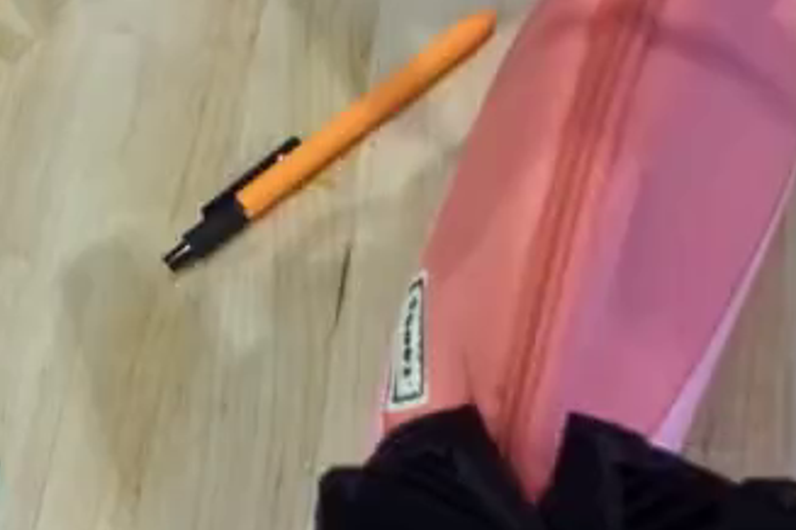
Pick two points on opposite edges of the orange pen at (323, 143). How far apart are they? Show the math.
Real size ~ 14.5 cm
Endpoints: (163, 263), (494, 15)
Apparent size = sqrt((494 - 163)**2 + (263 - 15)**2) = 414 px
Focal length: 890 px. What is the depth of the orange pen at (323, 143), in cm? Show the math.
Depth = focal length * real size / apparent size = 890 * 14.5 / 414 = 31.2 cm
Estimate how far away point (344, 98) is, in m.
0.321
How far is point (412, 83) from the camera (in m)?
0.308
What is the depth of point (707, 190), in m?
0.214
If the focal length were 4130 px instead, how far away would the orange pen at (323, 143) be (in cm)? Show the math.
Depth = focal length * real size / apparent size = 4130 * 14.5 / 414 = 144.6 cm
